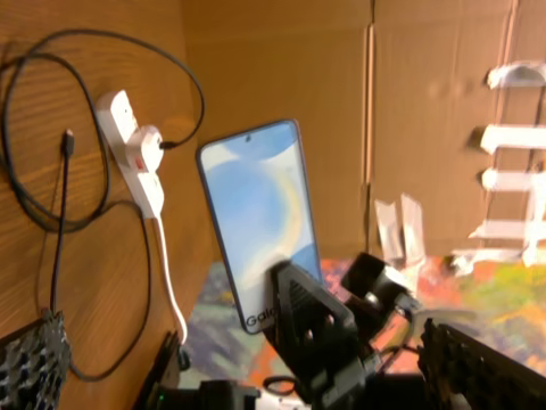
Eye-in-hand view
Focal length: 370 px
From where the picture was taken, the phone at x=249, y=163 is about 27 cm away.
